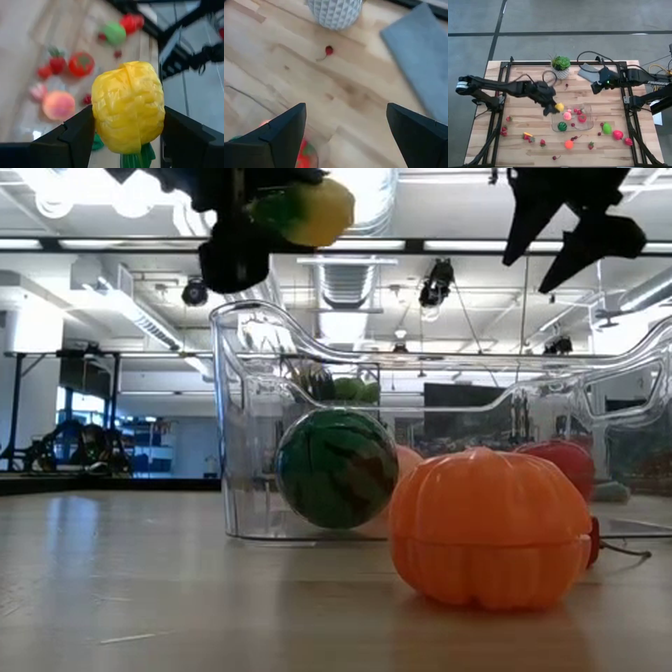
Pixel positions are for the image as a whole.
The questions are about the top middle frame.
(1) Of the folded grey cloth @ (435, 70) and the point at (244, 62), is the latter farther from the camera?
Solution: Yep.
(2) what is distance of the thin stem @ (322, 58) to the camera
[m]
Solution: Around 0.384 m.
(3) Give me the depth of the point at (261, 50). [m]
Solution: Around 0.437 m.
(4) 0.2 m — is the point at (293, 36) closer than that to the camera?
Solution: Nope.
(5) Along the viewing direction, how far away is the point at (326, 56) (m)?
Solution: Around 0.382 m.
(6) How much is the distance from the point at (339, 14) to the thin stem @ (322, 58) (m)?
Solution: Around 0.111 m.
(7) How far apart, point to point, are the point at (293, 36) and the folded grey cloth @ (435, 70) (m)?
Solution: Around 0.356 m.
